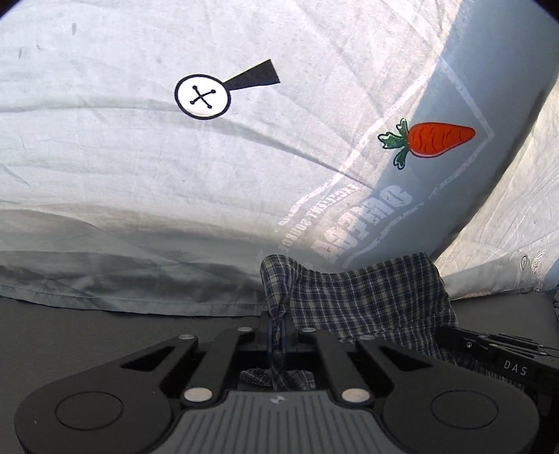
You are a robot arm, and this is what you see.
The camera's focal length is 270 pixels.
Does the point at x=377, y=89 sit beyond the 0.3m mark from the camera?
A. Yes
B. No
B
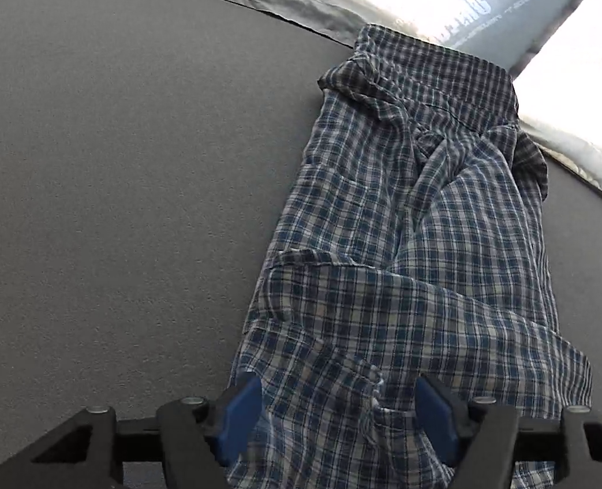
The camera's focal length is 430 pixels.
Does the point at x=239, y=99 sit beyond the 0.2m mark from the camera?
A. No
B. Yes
B
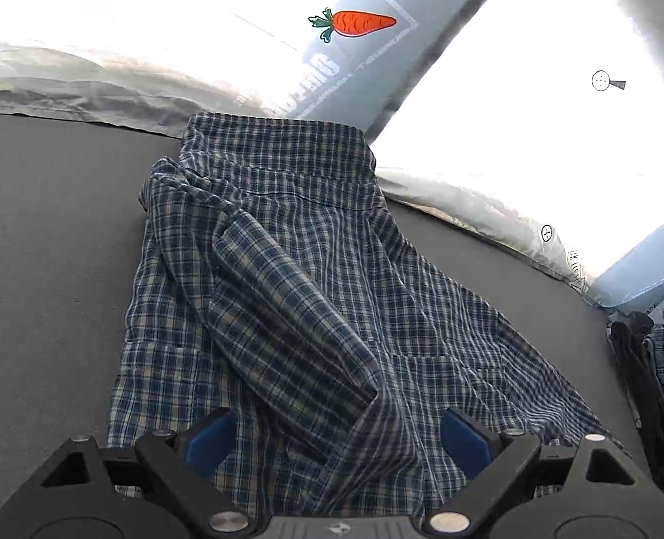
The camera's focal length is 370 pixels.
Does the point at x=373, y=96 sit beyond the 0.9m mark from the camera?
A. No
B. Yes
A
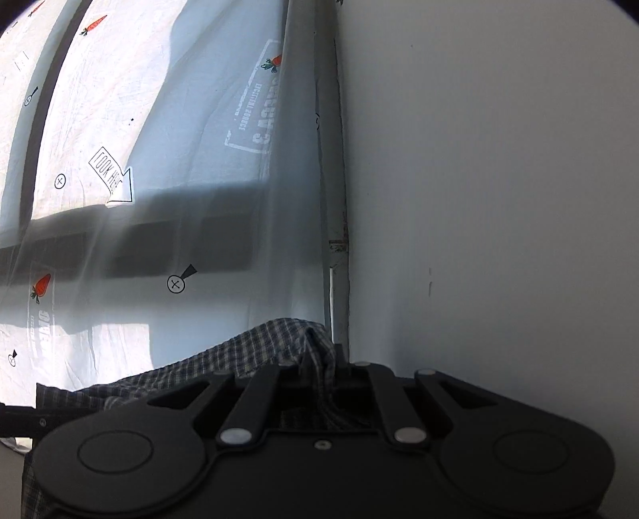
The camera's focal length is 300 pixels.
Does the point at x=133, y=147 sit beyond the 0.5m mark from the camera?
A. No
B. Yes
A
